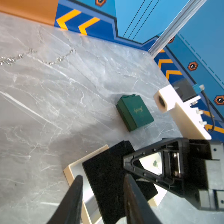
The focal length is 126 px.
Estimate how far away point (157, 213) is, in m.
0.267
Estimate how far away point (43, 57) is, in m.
0.323
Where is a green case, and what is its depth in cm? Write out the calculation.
Pixel: (135, 114)
Opposite edges: (125, 95), (141, 126)
Size in pixels = sqrt((141 - 125)^2 + (126 - 95)^2) = 35 px
Physical size ≈ 9.1 cm
Distance from the camera = focal length * physical size / size in pixels = 126 * 9.1 / 35 = 32.8 cm
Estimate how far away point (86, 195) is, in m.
0.217
